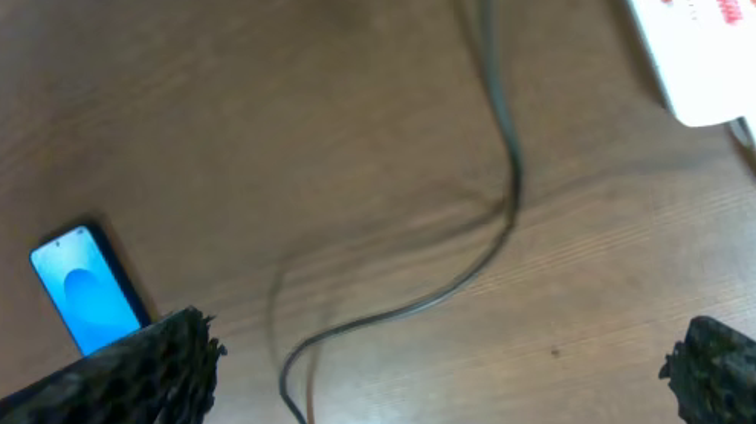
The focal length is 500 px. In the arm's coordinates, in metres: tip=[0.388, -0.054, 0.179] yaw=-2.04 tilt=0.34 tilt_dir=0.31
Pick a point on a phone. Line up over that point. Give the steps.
Phone: pixel (81, 273)
Going straight down, the gripper lands at: (533, 159)
Error right in the picture ~ -0.327 m
Error up in the picture ~ -0.104 m
Picture right, in the arm's axes = (cos(yaw), sin(yaw)) = (cos(-2.04), sin(-2.04)) = (-0.452, -0.892)
Picture up, in the arm's axes = (-sin(yaw), cos(yaw)) = (0.892, -0.452)
Move = error right * picture right + error up * picture up = -0.327 * (-0.452, -0.892) + (-0.104) * (0.892, -0.452) = (0.055, 0.339) m
Target = tip + move = (0.388, -0.054) + (0.055, 0.339) = (0.443, 0.285) m
Distance to move = sqrt(0.055**2 + 0.339**2) = 0.343 m
Lined up to begin with (within 0.02 m)? 0.343 >= 0.02, so no
